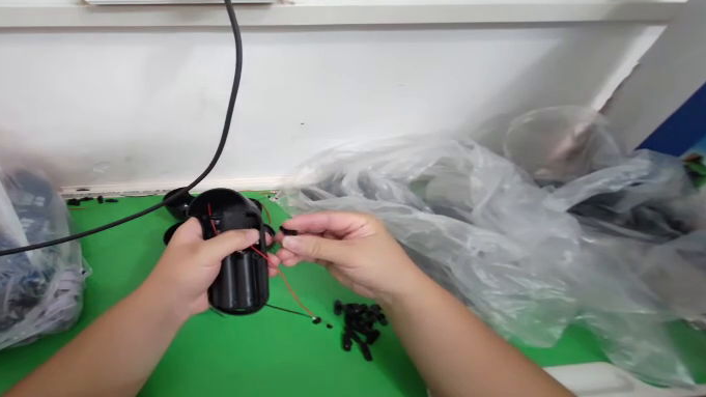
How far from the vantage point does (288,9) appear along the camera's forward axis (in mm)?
310

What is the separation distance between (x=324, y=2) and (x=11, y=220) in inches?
16.41

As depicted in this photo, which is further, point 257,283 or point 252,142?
point 252,142

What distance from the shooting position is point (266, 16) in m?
0.305

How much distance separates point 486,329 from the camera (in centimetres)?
32.5

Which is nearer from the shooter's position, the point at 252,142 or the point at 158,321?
the point at 158,321

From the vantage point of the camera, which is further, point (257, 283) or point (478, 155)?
point (478, 155)

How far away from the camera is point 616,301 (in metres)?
0.454

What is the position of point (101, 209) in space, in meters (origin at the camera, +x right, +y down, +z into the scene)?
(-0.377, 0.029, 0.420)

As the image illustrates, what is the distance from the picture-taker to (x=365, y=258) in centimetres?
29.1

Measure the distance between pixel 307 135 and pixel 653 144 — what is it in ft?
1.416

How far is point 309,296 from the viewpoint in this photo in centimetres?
38.9

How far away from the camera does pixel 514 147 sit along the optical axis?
56.5 cm

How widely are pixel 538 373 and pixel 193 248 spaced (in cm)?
29.2

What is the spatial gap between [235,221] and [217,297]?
8.8 cm

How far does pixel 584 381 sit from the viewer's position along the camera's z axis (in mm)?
415

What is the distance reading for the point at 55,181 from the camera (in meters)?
0.409

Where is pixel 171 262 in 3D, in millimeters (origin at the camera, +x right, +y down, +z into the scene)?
(-148, 73, 251)

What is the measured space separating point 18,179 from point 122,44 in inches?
9.87

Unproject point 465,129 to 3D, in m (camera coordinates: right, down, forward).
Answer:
(0.164, -0.146, 0.571)

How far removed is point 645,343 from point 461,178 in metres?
0.268
